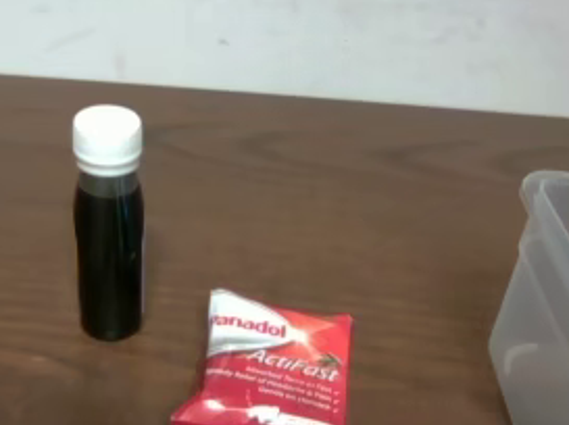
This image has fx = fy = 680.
Operator: If the hand sits mid-frame, which side of it, right or left, has more room to spare because of the white cap at (107, 126)?
a. left
b. right
Robot: b
Operator: When the white cap at (107, 126) is dragged toward the photo's centre, which side of it leads, left or right?
a. right
b. left
Robot: a
